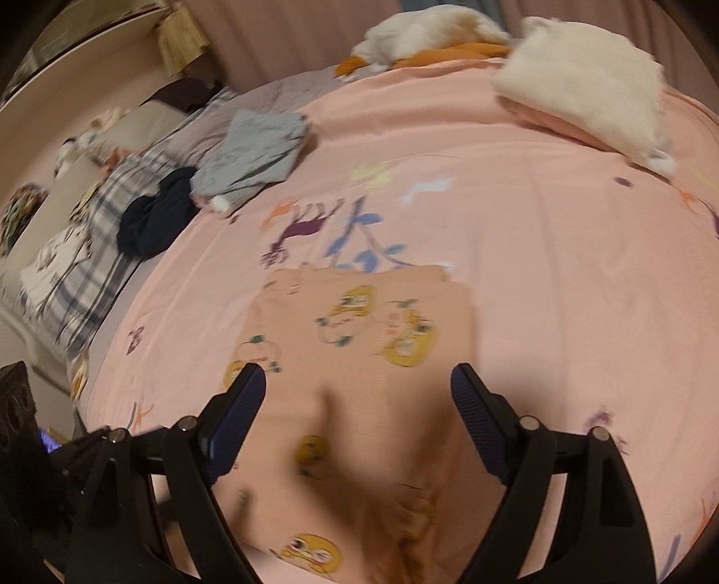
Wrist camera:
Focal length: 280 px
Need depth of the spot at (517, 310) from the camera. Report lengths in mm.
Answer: Roughly 175 mm
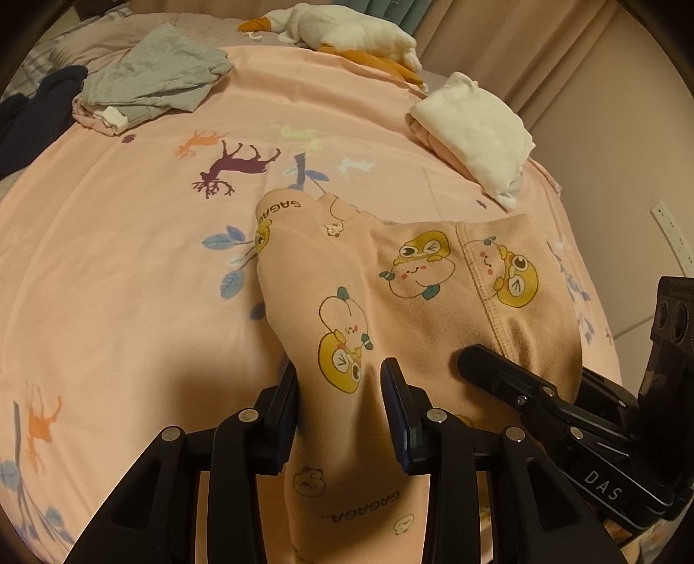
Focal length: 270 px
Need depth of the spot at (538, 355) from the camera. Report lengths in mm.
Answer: Roughly 102 mm
